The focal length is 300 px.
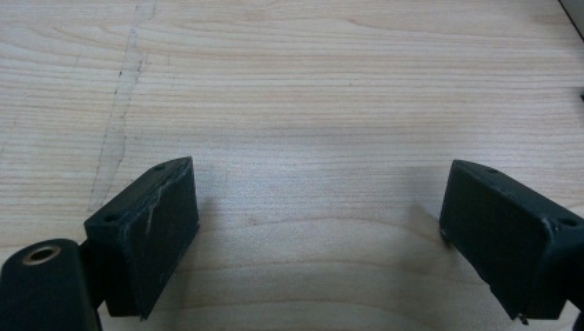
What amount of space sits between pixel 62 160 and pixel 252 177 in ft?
0.240

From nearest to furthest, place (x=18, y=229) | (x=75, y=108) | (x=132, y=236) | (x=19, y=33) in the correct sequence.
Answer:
1. (x=132, y=236)
2. (x=18, y=229)
3. (x=75, y=108)
4. (x=19, y=33)

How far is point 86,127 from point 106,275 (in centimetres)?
8.2

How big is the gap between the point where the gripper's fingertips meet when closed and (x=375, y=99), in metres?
0.044

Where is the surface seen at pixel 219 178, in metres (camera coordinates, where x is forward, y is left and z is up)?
(0.109, 0.026, -0.004)

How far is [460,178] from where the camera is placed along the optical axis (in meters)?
0.081

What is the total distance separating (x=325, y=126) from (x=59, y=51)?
0.423 ft

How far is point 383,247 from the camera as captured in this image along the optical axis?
0.097 metres

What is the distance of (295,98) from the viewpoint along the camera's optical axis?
12.5cm

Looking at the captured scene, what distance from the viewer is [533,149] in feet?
0.371

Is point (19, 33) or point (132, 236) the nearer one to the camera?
point (132, 236)

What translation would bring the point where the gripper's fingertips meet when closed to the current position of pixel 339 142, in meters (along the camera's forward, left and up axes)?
(0.002, -0.009, 0.016)

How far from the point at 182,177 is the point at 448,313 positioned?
87mm

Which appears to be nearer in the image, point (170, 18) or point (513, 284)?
point (513, 284)

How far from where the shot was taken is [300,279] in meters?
0.093

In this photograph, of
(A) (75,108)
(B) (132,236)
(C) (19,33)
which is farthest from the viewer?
(C) (19,33)

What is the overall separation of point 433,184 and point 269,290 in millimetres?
67

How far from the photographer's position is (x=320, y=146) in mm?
114

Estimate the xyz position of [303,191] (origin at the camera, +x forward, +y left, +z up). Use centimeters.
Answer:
(10.6, -0.4, -0.9)

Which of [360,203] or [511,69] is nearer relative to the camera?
[360,203]

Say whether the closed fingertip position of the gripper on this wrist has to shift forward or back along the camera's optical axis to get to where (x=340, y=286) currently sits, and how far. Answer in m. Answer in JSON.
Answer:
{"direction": "back", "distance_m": 0.021}

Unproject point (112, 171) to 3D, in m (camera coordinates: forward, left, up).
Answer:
(0.110, 0.067, -0.002)

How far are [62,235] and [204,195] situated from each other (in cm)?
4.8

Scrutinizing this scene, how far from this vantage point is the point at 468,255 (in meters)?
0.079

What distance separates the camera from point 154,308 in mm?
90

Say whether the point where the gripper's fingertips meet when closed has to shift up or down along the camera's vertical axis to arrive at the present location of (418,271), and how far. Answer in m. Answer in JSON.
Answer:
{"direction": "down", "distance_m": 0.026}

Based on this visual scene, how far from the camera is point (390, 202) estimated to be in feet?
0.342
